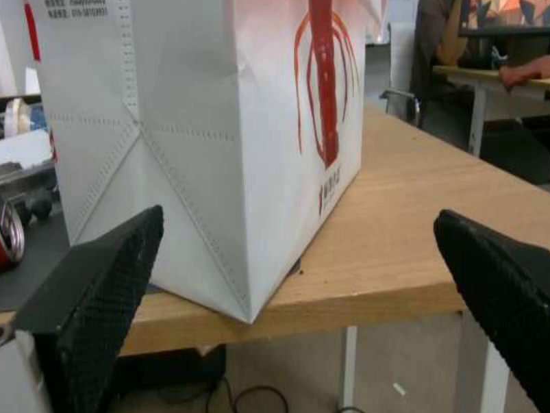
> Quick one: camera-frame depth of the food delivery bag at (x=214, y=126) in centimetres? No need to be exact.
19
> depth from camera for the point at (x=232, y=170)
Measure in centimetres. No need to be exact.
19
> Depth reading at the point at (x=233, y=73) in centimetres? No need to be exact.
17
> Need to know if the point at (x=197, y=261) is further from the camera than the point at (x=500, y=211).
no
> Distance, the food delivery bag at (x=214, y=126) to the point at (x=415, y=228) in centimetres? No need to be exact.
20
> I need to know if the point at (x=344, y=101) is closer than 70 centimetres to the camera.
yes
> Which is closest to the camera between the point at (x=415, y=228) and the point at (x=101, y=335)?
point at (x=101, y=335)
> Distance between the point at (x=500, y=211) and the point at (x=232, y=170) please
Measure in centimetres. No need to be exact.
27
